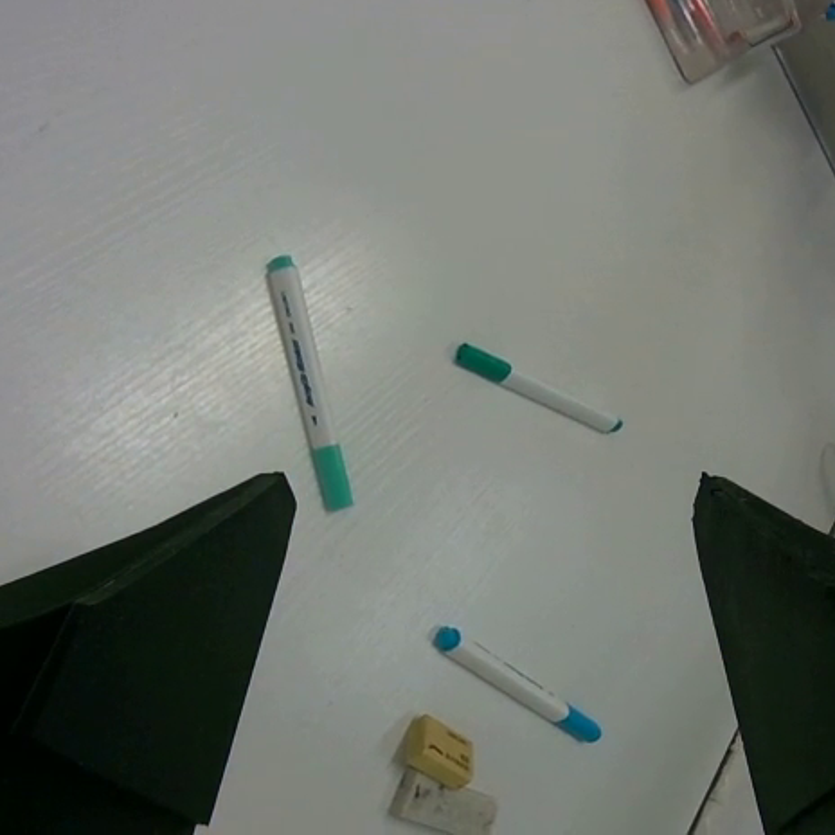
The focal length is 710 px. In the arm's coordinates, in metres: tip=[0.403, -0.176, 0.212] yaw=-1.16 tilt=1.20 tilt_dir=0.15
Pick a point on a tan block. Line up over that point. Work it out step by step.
Tan block: pixel (434, 747)
Where the gripper would land: (244, 539)
Gap right in the image ≈ 0.093 m
Gap up in the image ≈ -0.095 m
Image right, in the arm's axes = (cos(yaw), sin(yaw)) = (cos(-1.16), sin(-1.16)) = (0.399, -0.917)
Image up, in the arm's axes = (-sin(yaw), cos(yaw)) = (0.917, 0.399)
Move = gap right × image right + gap up × image up = 0.093 × (0.399, -0.917) + (-0.095) × (0.917, 0.399) = (-0.050, -0.123) m
Target = tip + move = (0.403, -0.176) + (-0.050, -0.123) = (0.353, -0.299) m
Length of the move = √((-0.050)² + (-0.123)²) = 0.133 m
Already lined up (within 0.02 m)? 0.133 ≥ 0.02, so no
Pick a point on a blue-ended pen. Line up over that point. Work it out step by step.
Blue-ended pen: pixel (513, 684)
Where the gripper would land: (244, 539)
Gap right in the image ≈ 0.147 m
Gap up in the image ≈ -0.073 m
Image right, in the arm's axes = (cos(yaw), sin(yaw)) = (cos(-1.16), sin(-1.16)) = (0.399, -0.917)
Image up, in the arm's axes = (-sin(yaw), cos(yaw)) = (0.917, 0.399)
Move = gap right × image right + gap up × image up = 0.147 × (0.399, -0.917) + (-0.073) × (0.917, 0.399) = (-0.008, -0.164) m
Target = tip + move = (0.403, -0.176) + (-0.008, -0.164) = (0.395, -0.340) m
Length of the move = √((-0.008)² + (-0.164)²) = 0.164 m
Already lined up (within 0.02 m)? 0.164 ≥ 0.02, so no
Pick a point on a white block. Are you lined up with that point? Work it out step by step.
White block: pixel (441, 805)
Where the gripper would land: (244, 539)
Gap right in the image ≈ 0.101 m
Gap up in the image ≈ -0.123 m
Image right, in the arm's axes = (cos(yaw), sin(yaw)) = (cos(-1.16), sin(-1.16)) = (0.399, -0.917)
Image up, in the arm's axes = (-sin(yaw), cos(yaw)) = (0.917, 0.399)
Move = gap right × image right + gap up × image up = 0.101 × (0.399, -0.917) + (-0.123) × (0.917, 0.399) = (-0.072, -0.142) m
Target = tip + move = (0.403, -0.176) + (-0.072, -0.142) = (0.331, -0.318) m
Length of the move = √((-0.072)² + (-0.142)²) = 0.159 m
Lined up (within 0.02 m)? 0.159 ≥ 0.02, so no
